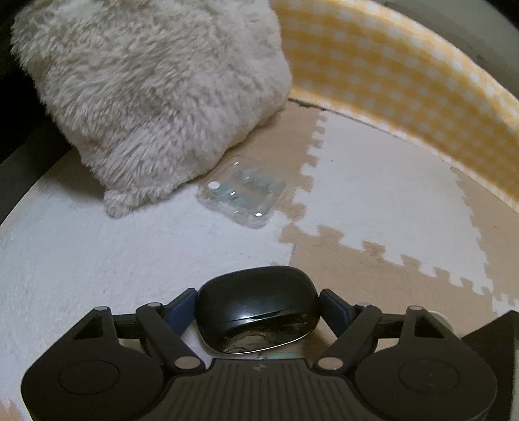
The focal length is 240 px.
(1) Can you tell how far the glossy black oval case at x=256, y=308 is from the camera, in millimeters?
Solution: Maybe 128 mm.
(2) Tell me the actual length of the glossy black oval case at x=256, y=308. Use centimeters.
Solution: I'd guess 7.4 cm.
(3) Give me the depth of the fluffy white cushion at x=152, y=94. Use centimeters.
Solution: That's 15.2 cm.
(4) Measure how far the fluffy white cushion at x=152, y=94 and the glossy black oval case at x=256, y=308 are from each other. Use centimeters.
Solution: ~17.2 cm
